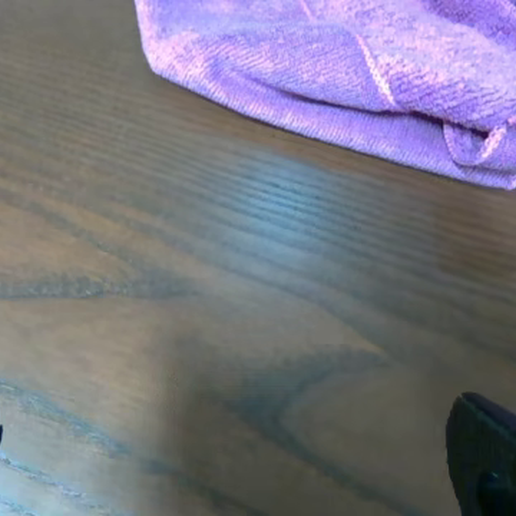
How far forward is the purple cloth at x=396, y=72, measured from the fingertips along where the gripper points?
A) 13.6cm B) 9.4cm
A
Q: in the gripper frame, how should the end effector translate to align with the purple cloth at x=396, y=72?
A) left by 7.3cm, down by 6.1cm B) left by 7.3cm, up by 6.1cm C) right by 7.3cm, down by 6.1cm D) right by 7.3cm, up by 6.1cm
D
